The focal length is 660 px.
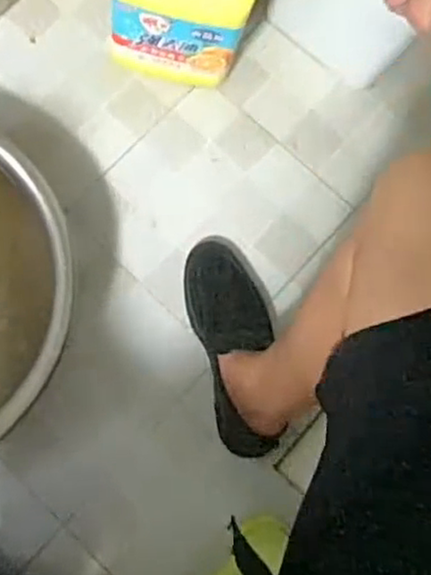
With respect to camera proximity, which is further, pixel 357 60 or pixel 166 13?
pixel 357 60

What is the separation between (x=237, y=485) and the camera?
3.021ft

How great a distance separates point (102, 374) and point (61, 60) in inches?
19.10

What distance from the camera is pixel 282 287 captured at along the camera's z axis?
3.193 ft

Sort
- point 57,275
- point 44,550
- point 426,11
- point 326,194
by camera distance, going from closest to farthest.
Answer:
point 426,11, point 57,275, point 44,550, point 326,194

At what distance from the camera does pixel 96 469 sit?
936mm

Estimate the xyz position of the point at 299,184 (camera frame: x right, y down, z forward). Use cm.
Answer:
(12.1, -15.4, 98.9)

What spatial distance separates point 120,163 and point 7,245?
0.859ft

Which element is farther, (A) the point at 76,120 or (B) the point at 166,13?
(A) the point at 76,120

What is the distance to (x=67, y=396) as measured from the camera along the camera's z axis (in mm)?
934

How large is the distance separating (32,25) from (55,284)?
0.466 meters

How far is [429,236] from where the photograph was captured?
49.8cm

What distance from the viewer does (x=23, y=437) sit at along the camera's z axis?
904 mm

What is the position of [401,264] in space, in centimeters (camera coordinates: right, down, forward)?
(13.5, -1.8, 51.0)

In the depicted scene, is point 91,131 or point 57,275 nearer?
point 57,275

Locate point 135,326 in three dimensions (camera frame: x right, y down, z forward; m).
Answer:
(-0.119, 0.056, 0.957)

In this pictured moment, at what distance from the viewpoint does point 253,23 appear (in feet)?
3.361

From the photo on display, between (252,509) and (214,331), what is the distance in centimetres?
23.7

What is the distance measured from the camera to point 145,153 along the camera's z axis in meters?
0.966

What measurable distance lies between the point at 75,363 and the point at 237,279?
0.263 m

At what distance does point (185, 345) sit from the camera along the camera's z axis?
3.147ft

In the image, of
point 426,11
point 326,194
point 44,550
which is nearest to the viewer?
point 426,11

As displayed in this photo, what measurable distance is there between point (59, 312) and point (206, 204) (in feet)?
1.021
